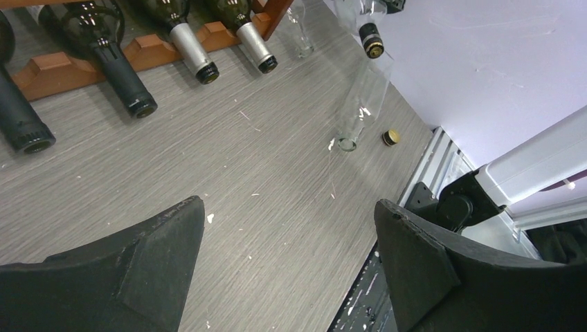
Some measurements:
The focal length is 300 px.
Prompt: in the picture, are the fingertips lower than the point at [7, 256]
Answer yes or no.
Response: no

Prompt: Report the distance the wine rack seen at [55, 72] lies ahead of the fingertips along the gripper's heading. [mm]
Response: approx. 162 millimeters

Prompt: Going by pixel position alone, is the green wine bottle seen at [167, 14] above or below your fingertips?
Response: above

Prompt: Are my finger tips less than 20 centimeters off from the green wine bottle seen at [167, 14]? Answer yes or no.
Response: no

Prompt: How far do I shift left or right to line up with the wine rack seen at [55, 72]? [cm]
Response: 21.9 centimeters to the left

